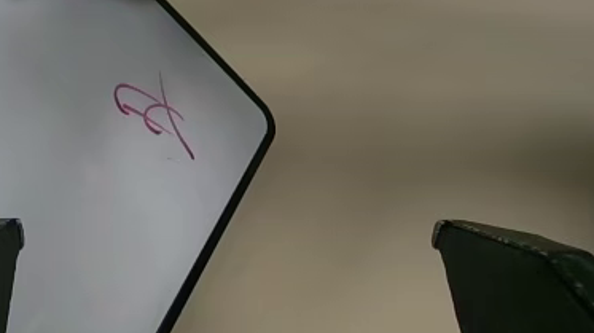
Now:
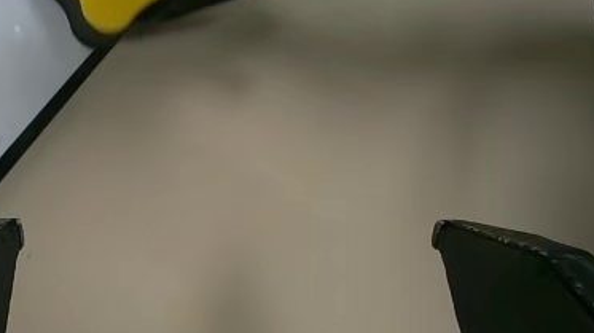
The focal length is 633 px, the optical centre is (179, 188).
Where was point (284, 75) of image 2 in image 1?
[400, 221]
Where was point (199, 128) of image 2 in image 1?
[326, 283]
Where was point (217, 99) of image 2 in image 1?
[339, 251]
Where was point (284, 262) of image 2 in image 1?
out of view
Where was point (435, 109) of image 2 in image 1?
hidden
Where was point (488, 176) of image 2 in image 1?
out of view
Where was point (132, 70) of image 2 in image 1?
[259, 221]
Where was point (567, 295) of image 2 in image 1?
on the gripper
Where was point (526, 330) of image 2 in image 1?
on the gripper
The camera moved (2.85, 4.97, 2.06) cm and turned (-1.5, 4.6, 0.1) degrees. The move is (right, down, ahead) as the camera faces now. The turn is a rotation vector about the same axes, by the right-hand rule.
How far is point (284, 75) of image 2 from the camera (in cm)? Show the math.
Same point in image 1: (400, 221)
Lens distortion: small
With the camera's turn undone = (400, 221) rotated by (1.5, -4.6, -0.1) degrees = (344, 203)
Parallax in y = 203 - 75 = 128 px
Pixels from centre = 203 - 188 = 15 px
Depth = (focal length * move down - pixels from centre * move ahead) / parallax = (633 * 4.97 - 15 * 2.06) / 128 = (3146.01 - 30.9) / 128 = 3115.11 / 128 = 24.3 cm
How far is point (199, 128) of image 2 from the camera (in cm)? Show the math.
Same point in image 1: (326, 283)
Lens distortion: small
With the camera's turn undone = (326, 283) rotated by (1.5, -4.6, -0.1) degrees = (273, 265)
Parallax in y = 265 - 128 = 137 px
Pixels from centre = 265 - 188 = 77 px
Depth = (focal length * move down - pixels from centre * move ahead) / parallax = (633 * 4.97 - 77 * 2.06) / 137 = (3146.01 - 158.62) / 137 = 2987.39 / 137 = 21.8 cm
